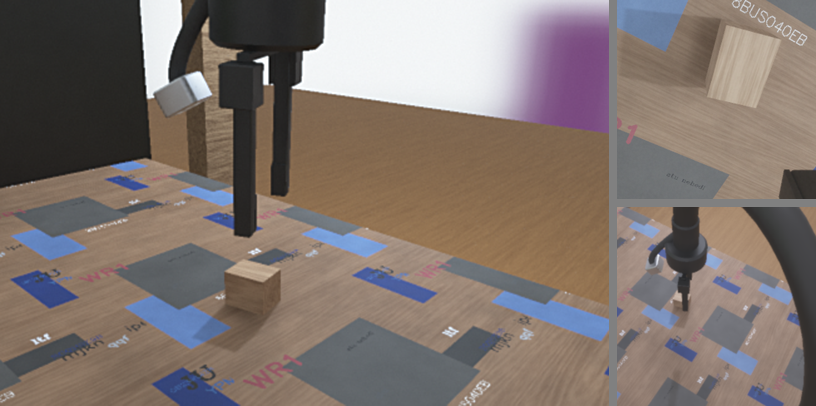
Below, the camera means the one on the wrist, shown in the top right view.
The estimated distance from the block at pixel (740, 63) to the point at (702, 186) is 0.124 m.
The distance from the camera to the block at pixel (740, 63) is 0.154 m.
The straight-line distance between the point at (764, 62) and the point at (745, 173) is 0.109 m.
